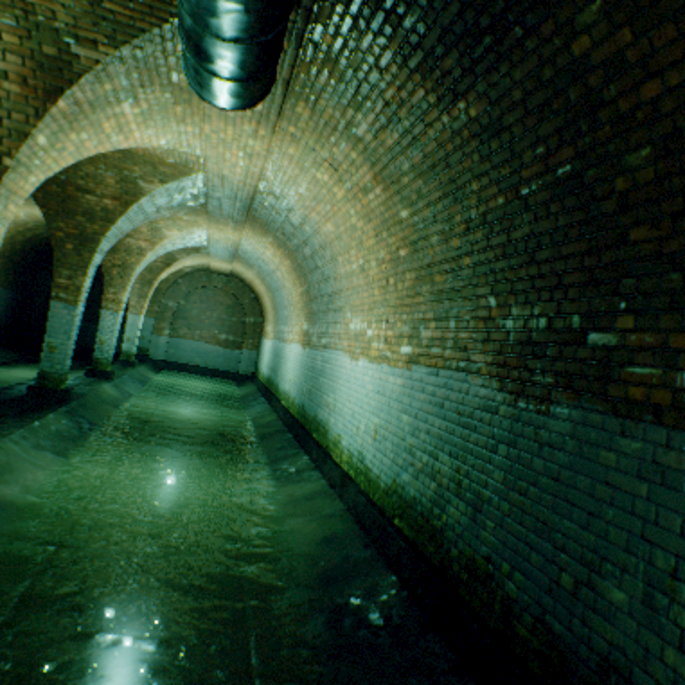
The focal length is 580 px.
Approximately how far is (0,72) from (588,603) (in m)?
6.34

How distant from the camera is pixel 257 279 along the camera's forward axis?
2132 cm

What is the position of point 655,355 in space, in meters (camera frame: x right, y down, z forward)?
(1.56, 0.06, 2.77)

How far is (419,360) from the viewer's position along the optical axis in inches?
236

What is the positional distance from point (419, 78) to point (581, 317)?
2.25 meters

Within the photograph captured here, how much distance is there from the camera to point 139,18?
492 centimetres

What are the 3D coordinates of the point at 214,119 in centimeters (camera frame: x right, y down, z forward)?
(-147, -260, 681)

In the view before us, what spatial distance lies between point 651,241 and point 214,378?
2465 centimetres

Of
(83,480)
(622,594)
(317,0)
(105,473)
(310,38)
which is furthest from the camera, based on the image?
(105,473)

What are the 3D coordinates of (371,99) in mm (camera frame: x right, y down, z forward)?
(270, -2161, 5117)

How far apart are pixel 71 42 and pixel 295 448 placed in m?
7.39

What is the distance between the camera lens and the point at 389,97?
488 cm

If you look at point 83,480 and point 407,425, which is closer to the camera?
point 407,425

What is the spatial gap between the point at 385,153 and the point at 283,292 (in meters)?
11.8

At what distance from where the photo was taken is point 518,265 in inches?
162

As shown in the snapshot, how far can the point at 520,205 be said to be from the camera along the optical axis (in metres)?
3.98

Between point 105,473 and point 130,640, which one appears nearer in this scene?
point 130,640

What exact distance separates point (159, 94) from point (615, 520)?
602cm

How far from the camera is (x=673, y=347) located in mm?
2663

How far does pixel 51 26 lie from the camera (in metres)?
5.08

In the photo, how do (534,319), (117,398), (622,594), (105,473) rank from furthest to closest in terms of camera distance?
(117,398) → (105,473) → (534,319) → (622,594)

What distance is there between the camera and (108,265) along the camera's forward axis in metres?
15.6
